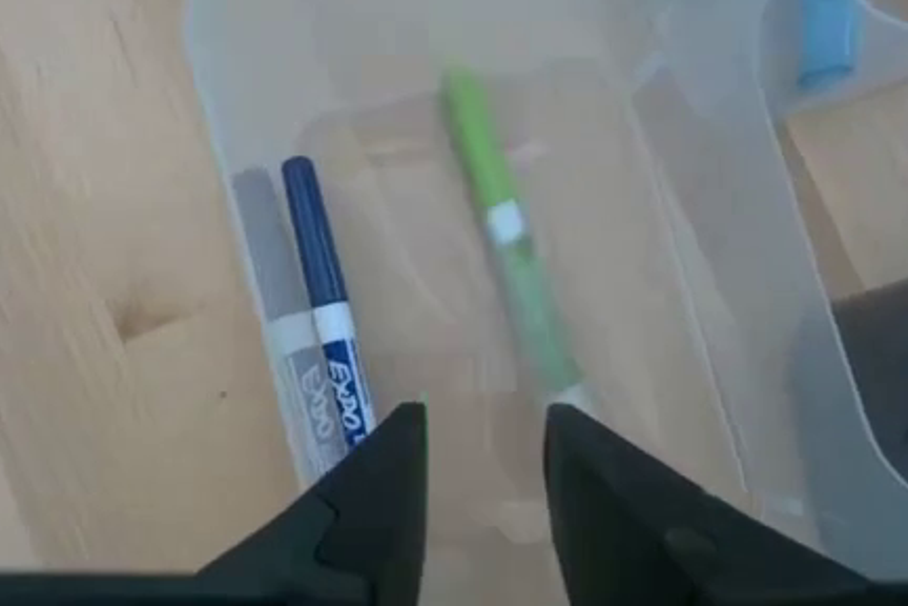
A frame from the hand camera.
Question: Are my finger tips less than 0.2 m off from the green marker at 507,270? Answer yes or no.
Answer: yes

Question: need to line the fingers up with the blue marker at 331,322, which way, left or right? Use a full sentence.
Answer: The lateral correction needed for the blue marker at 331,322 is to the left.

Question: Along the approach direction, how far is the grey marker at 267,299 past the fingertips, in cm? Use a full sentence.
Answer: The remaining forward travel before the fingers are even with the grey marker at 267,299 is 11.8 cm.

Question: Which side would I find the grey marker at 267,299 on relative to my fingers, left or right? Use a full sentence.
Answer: Measured against the claw, the grey marker at 267,299 lies left.

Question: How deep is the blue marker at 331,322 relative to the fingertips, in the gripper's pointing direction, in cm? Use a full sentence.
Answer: The blue marker at 331,322 lies ahead of the gripper tips, along the gripper axis, by 10.7 cm.

